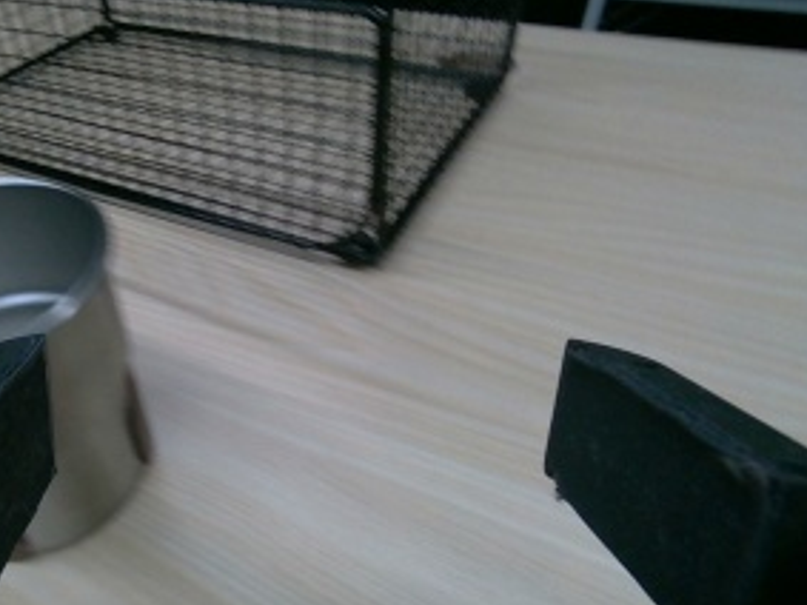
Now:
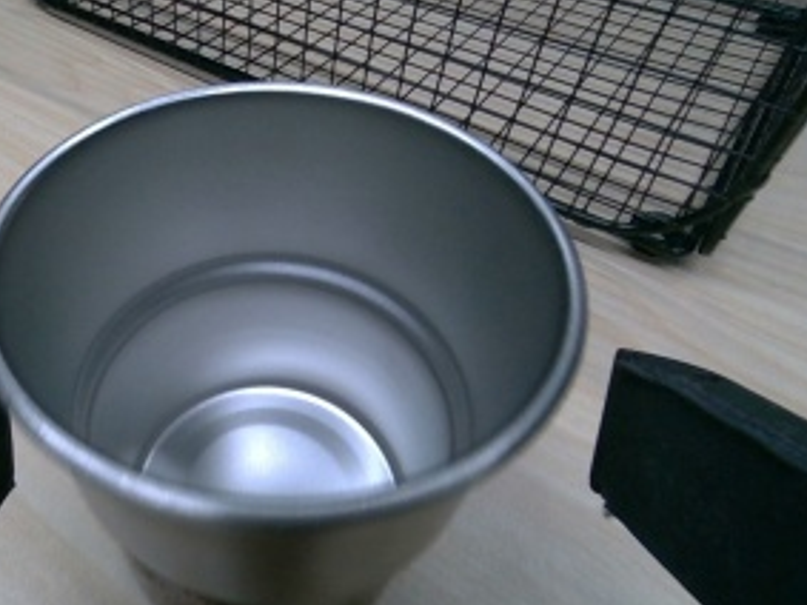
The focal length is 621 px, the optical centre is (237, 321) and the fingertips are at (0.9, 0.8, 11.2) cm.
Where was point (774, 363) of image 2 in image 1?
[426, 324]
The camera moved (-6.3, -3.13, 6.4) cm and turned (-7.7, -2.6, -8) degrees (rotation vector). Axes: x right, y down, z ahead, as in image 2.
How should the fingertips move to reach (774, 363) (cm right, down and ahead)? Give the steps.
Match in image 1: (426, 324)
Lens distortion: small
With the camera's turn undone = (426, 324) rotated by (7.7, 2.6, 8) degrees = (462, 269)
Shift in x = 462 - 774 = -312 px
Pixels from centre = 462 - 237 = 225 px
Depth = (focal length · move right - pixels from centre · move ahead) / shift = (621 · (-6.3) - 225 · 6.4) / (-312) = (-3912.3 - 1440) / (-312) = -5352.3 / (-312) = 17.2 cm
Right of the camera ≈ 15.1 cm
Down from the camera ≈ 1.2 cm
Offset = (right, down, depth) - fingertips = (15.1, 1.2, 17.2) - (0.9, 0.8, 11.2) = (14.2, 0.4, 6.0) cm
Is that point where the fingertips would close? no
